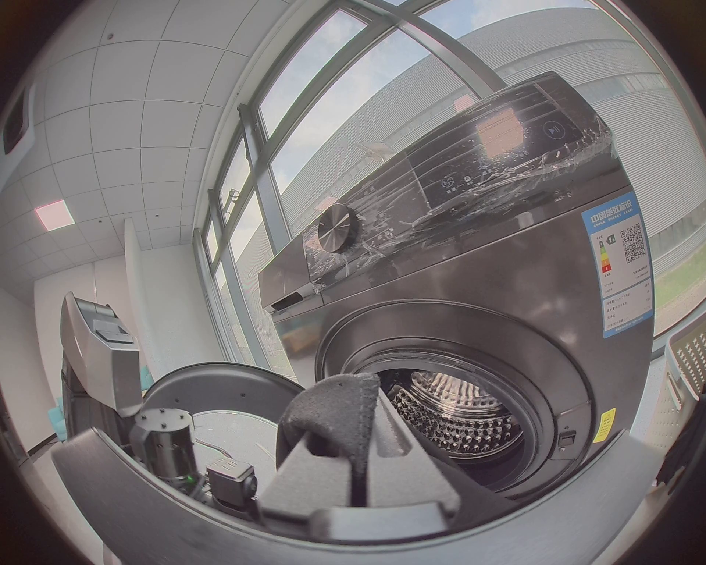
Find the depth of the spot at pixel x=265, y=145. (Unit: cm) 136.7 cm
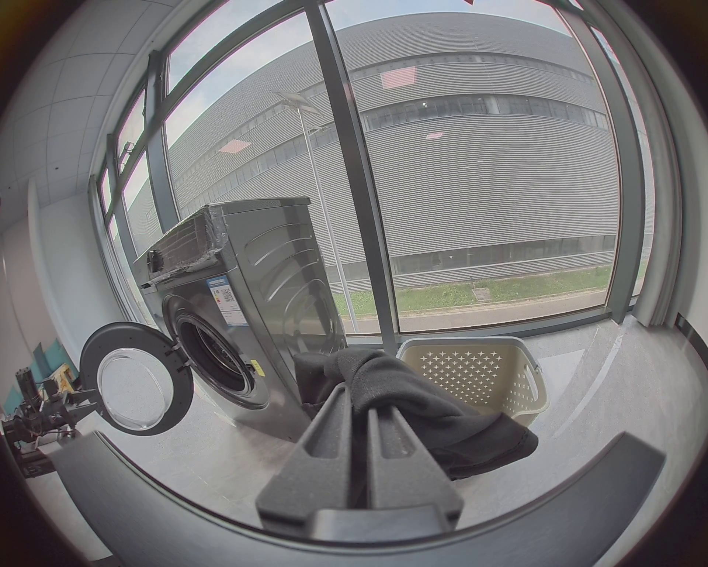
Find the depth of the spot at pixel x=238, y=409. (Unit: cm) 60.0 cm
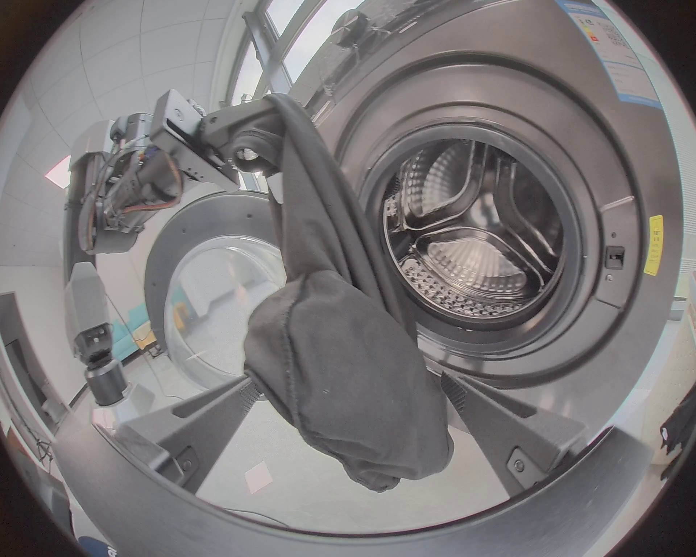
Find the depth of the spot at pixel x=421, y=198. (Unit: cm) 51.0 cm
